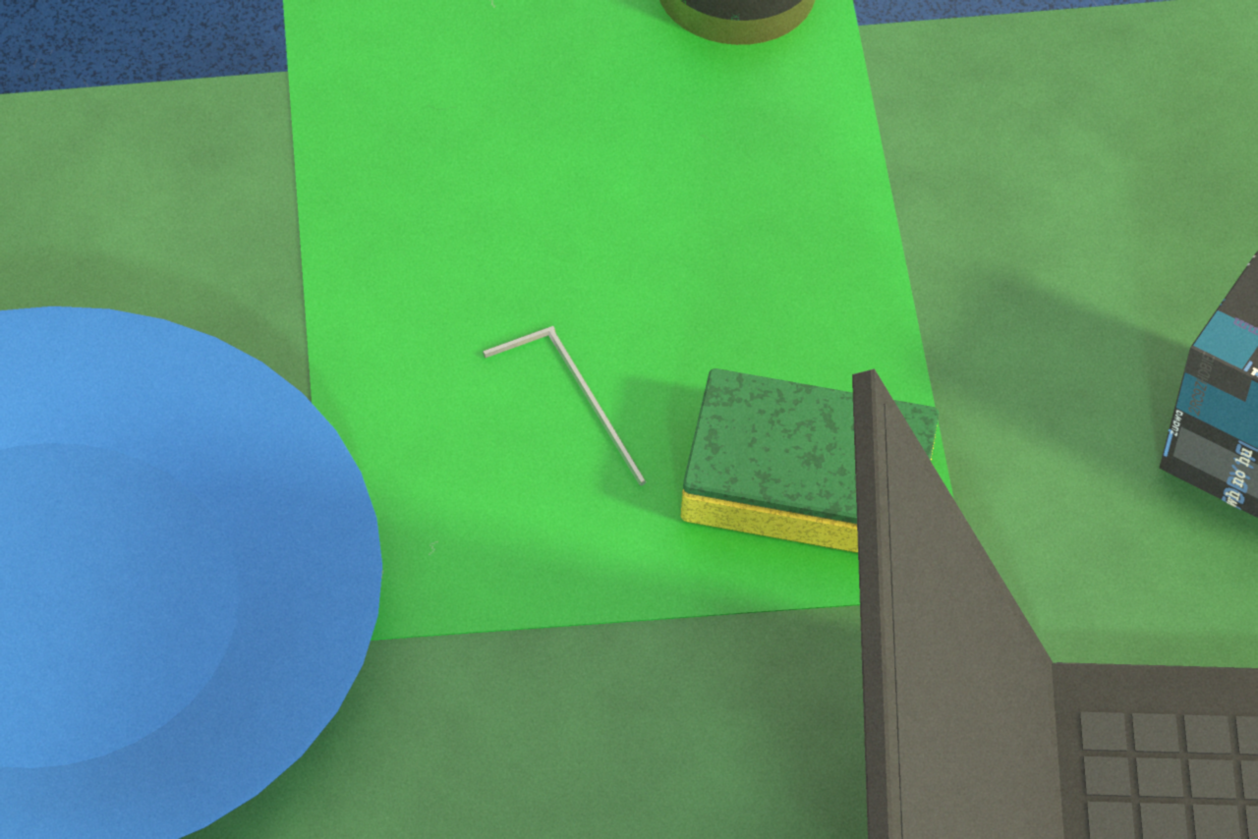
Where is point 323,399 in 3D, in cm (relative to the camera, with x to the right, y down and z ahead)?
(-11.9, -0.8, 139.6)

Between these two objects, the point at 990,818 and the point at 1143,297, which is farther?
the point at 1143,297

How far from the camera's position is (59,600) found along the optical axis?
1.330 meters

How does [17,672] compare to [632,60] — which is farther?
[632,60]

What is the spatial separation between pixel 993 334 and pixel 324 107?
294 millimetres

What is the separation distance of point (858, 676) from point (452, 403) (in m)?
0.197

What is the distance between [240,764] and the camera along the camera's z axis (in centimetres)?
127.5

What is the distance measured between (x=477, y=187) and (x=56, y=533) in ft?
0.778

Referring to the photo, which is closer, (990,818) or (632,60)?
(990,818)

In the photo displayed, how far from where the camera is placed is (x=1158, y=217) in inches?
57.82

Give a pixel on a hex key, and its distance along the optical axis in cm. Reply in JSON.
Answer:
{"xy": [582, 385], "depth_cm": 140.1}

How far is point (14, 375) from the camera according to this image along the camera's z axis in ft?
4.534

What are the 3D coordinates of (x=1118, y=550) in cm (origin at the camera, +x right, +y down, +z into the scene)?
(18.7, 5.0, 136.6)

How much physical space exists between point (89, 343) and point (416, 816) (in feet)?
0.790

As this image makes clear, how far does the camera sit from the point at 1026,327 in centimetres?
143.1

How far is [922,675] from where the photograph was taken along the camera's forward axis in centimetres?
114.7

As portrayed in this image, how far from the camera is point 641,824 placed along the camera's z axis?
1286 millimetres

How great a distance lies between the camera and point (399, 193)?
1.461m
